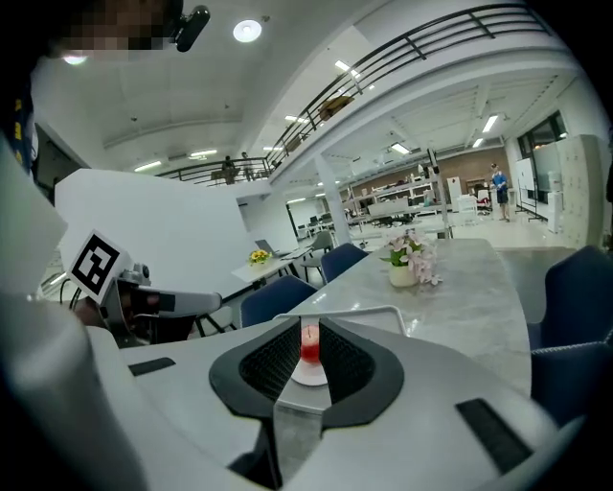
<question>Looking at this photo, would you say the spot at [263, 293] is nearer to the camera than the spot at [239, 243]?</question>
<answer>yes</answer>
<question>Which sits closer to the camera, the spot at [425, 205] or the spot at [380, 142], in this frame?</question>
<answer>spot at [425, 205]</answer>
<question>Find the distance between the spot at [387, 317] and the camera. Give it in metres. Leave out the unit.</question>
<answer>0.32</answer>
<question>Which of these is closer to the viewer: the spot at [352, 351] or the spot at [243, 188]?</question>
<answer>spot at [352, 351]</answer>
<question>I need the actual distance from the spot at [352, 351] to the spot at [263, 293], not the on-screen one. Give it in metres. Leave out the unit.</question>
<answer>0.59</answer>
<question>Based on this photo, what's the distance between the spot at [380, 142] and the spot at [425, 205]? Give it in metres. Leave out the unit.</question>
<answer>2.23</answer>
